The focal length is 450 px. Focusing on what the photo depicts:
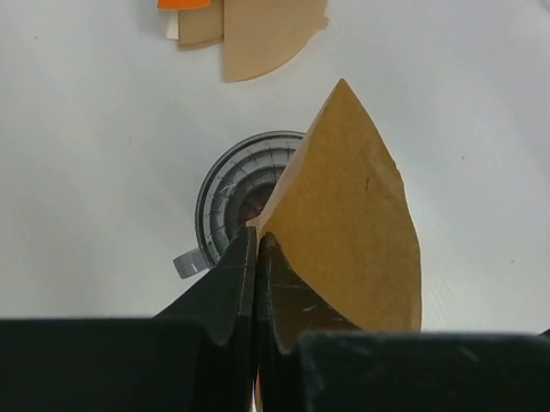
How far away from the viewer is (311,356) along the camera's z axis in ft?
0.11

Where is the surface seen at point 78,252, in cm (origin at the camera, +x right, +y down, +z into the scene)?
(-20.0, 4.7, 44.3)

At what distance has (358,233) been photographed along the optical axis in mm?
150

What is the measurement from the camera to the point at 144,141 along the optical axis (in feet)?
1.50

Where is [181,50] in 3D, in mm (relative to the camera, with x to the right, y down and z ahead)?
(-101, -168, 467)

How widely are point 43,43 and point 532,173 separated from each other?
1.825ft

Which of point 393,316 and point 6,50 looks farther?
point 6,50

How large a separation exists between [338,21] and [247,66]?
0.12 m

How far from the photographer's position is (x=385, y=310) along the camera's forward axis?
0.15 metres

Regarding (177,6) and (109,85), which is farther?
(109,85)

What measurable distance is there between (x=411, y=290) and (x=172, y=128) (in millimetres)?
356

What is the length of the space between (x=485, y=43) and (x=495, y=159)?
0.445ft

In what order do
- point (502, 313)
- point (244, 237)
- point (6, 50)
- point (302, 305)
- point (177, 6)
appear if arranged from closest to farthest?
point (302, 305) → point (244, 237) → point (177, 6) → point (6, 50) → point (502, 313)

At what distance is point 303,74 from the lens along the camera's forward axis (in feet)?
1.59

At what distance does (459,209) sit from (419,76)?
15.5 centimetres

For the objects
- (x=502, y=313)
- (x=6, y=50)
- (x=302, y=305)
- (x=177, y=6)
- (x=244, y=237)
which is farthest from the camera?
(x=502, y=313)

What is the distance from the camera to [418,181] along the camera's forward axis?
0.50m

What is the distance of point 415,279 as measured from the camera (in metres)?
0.17

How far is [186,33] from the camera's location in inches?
18.15

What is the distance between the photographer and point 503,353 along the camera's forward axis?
0.108 feet

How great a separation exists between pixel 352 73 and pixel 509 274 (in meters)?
0.28

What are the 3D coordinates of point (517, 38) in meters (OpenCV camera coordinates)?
(0.283, -0.196, 0.521)

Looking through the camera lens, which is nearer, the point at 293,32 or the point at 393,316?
the point at 393,316
